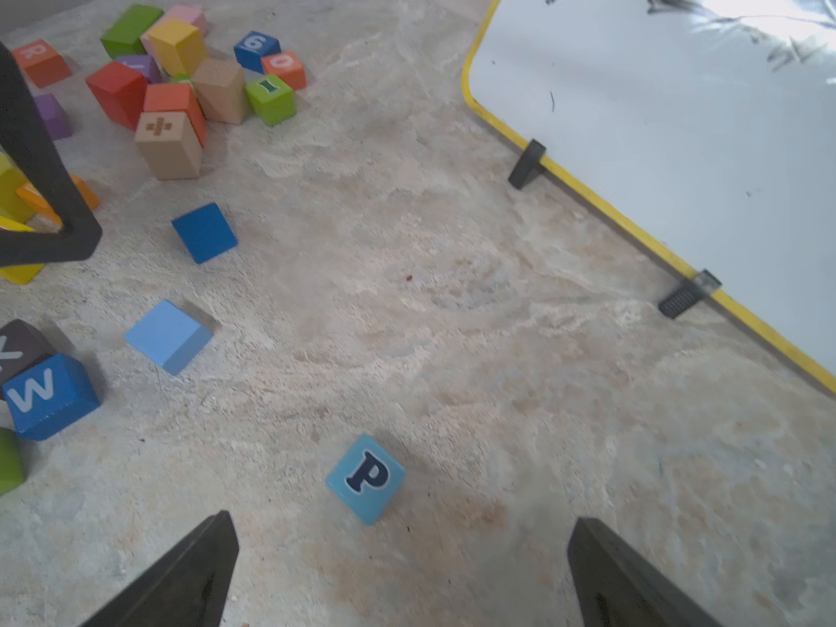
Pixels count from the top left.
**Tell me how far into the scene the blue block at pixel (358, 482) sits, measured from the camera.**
6.6 inches

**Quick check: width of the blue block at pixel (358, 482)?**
1.1 inches

